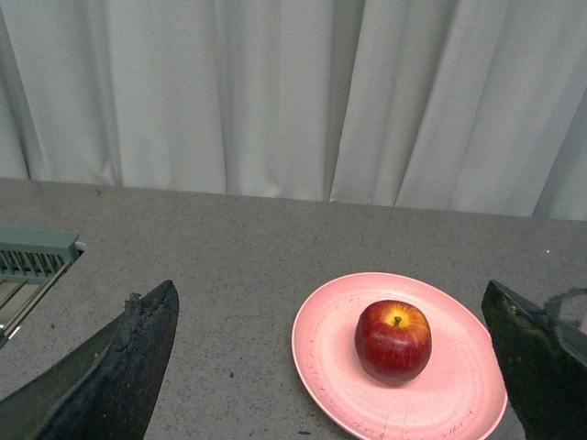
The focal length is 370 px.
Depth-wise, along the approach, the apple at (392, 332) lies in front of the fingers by 17.5 centimeters.
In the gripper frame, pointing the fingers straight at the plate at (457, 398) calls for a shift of 15.8 centimeters right and 27.3 centimeters down.
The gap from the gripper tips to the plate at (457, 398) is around 35.1 centimeters.
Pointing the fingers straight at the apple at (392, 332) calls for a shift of 8.6 centimeters right and 20.0 centimeters down.
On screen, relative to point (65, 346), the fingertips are higher.
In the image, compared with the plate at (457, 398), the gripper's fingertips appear higher.
